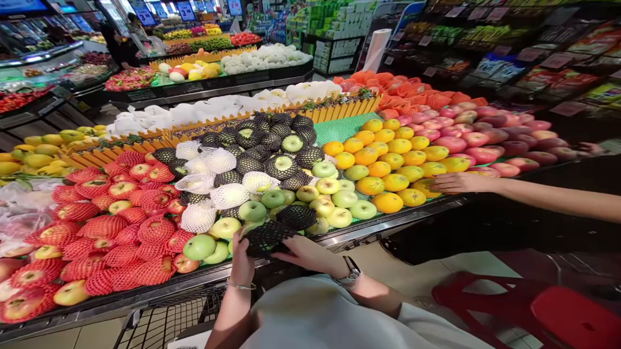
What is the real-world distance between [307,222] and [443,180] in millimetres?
439

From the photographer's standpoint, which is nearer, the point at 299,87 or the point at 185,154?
the point at 185,154

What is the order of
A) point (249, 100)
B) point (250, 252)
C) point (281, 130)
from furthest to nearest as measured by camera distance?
point (249, 100), point (281, 130), point (250, 252)

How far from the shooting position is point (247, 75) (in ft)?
6.715

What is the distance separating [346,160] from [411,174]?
0.716 feet

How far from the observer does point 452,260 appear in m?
1.506

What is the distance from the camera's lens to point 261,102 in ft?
2.951

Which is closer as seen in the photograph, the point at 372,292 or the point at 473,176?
the point at 372,292

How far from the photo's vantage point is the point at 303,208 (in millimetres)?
462

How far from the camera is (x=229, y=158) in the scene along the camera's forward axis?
1.617 ft

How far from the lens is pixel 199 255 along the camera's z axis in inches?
14.09

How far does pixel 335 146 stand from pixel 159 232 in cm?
69.7

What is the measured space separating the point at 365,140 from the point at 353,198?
0.375 m

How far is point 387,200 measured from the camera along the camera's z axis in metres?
0.578

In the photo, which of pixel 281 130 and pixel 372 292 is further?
pixel 281 130

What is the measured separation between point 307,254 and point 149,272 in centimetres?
40.0

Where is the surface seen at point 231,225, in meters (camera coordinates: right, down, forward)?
(-0.217, 0.190, 0.425)

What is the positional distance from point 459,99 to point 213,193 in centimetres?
150.1

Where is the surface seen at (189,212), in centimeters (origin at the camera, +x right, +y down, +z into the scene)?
(-33.2, 13.8, 40.4)

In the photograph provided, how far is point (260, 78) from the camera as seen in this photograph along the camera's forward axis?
218.2cm

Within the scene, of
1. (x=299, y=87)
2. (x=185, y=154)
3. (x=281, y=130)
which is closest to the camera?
(x=185, y=154)

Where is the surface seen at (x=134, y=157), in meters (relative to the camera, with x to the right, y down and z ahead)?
(-0.686, -0.090, 0.539)

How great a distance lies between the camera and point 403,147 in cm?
76.1
